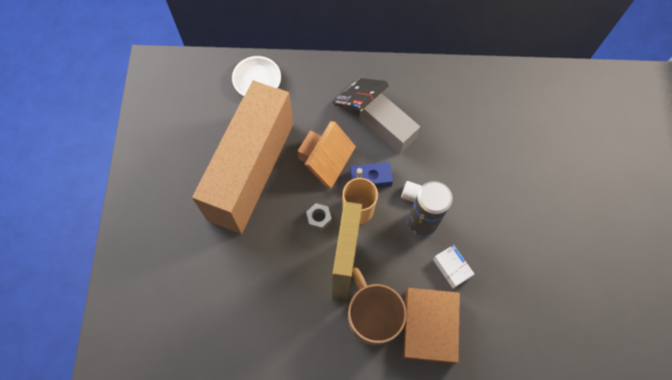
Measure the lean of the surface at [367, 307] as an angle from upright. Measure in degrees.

90

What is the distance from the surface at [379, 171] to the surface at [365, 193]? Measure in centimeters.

5

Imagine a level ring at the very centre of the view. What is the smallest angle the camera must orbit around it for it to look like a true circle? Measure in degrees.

21

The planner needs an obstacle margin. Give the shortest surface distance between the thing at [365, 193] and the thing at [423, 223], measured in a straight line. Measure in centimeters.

6

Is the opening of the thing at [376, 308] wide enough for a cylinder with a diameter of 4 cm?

yes

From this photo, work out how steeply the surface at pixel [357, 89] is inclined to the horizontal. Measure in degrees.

45

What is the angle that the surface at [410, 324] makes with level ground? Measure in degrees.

1

